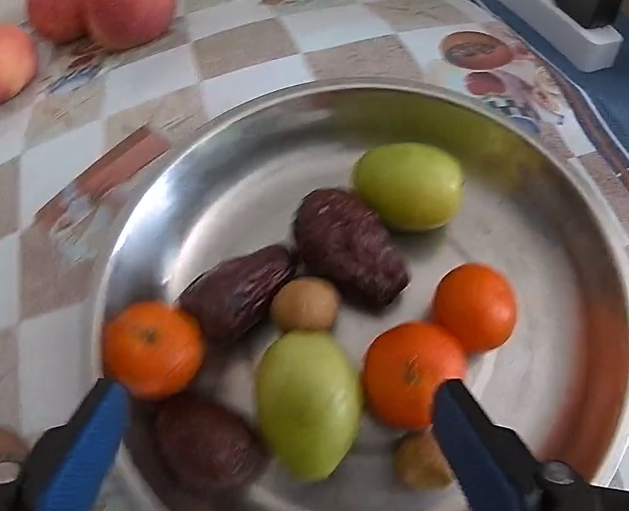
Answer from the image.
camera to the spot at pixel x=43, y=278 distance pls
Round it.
8 inches.
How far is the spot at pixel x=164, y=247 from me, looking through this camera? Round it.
7 inches.
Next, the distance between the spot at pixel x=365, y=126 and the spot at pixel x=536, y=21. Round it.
8 inches.
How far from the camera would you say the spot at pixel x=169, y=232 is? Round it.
8 inches.
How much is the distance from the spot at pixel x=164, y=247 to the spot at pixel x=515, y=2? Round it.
13 inches.
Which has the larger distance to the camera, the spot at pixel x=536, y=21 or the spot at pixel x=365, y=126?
The spot at pixel x=536, y=21.
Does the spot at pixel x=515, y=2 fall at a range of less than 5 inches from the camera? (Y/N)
N.
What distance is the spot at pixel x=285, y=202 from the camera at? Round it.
8 inches.
